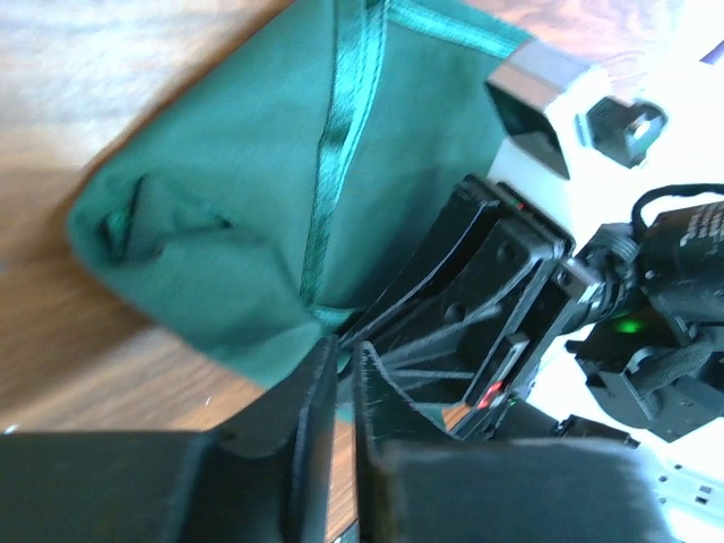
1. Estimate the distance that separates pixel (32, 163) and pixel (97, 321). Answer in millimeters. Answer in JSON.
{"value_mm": 49}
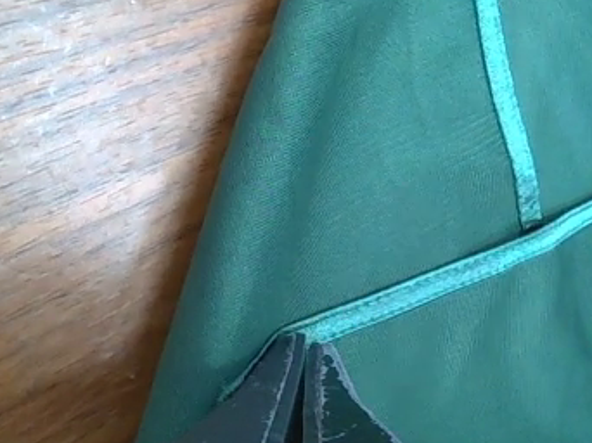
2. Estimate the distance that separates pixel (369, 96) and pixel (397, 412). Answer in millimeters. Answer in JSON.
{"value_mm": 82}
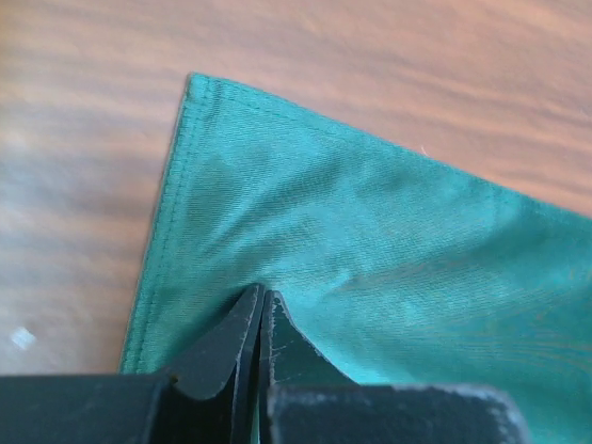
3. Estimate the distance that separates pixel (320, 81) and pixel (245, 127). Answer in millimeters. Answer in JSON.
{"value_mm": 35}
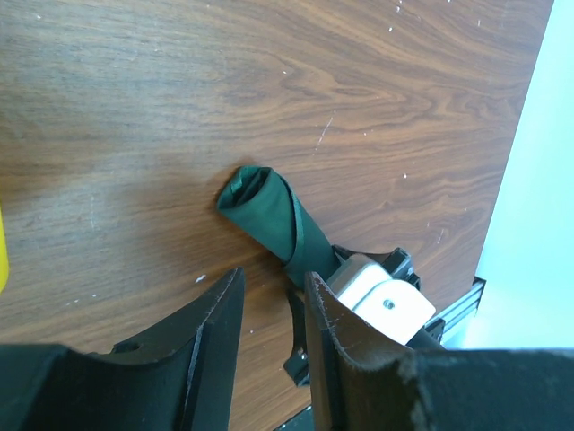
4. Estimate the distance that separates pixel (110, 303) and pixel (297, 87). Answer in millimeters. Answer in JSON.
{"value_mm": 206}
